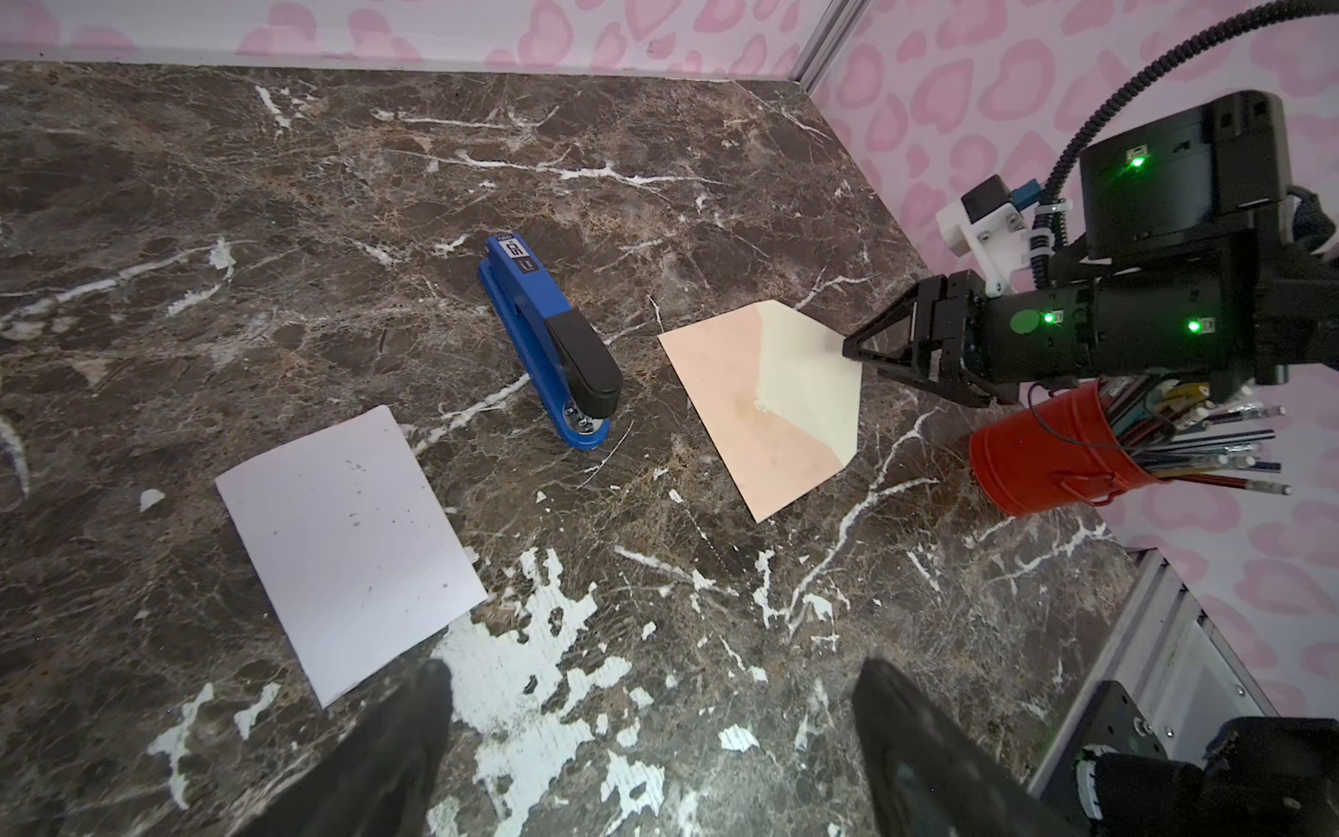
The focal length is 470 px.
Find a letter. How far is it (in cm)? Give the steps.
Location: (347, 536)
Edge pixels: (299, 439), (405, 651)
Size in pixels = sqrt((405 - 299)^2 + (651 - 439)^2) = 237 px
True size: about 12.3 cm
Distance = focal length * true size / size in pixels = 470 * 12.3 / 237 = 24.4 cm
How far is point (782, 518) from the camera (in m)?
0.36
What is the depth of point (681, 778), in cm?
26.9
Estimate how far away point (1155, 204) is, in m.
0.23
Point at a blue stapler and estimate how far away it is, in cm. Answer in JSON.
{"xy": [558, 347], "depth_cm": 28.9}
